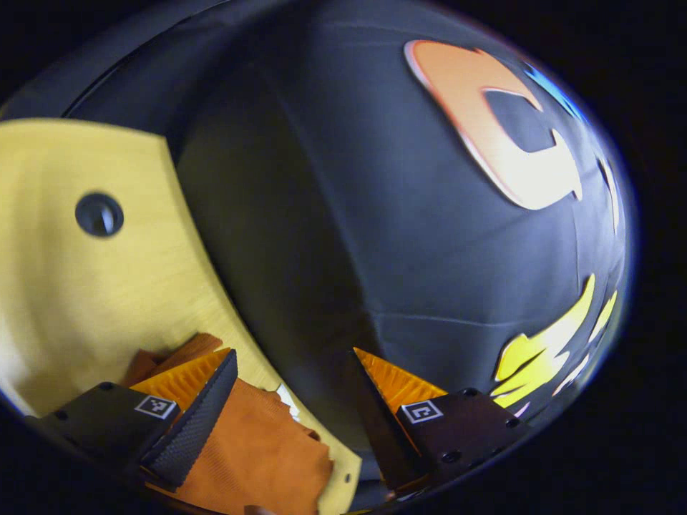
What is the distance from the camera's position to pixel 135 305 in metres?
0.133

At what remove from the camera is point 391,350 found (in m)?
0.237

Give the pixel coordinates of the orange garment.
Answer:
(257, 450)

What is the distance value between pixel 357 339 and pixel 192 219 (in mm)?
274

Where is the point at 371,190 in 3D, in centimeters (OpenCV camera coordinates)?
(2.5, -6.4, 18.7)

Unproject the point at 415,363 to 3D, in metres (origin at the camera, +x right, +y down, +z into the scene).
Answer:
(0.093, 0.143, 0.241)

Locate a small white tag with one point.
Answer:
[288,397]

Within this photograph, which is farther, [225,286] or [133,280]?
[225,286]

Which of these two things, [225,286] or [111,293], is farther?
[225,286]

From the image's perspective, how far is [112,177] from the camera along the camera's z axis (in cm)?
13.3

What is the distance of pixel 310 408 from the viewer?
31.8cm

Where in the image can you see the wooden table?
(49, 300)

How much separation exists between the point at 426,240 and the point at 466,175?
0.082 m

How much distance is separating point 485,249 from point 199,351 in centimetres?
30.0

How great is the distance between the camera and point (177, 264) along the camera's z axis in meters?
0.205

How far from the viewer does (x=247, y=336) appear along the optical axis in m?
0.274

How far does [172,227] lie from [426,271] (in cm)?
28.4

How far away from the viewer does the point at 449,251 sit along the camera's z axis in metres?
0.199

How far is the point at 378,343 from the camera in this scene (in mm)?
235
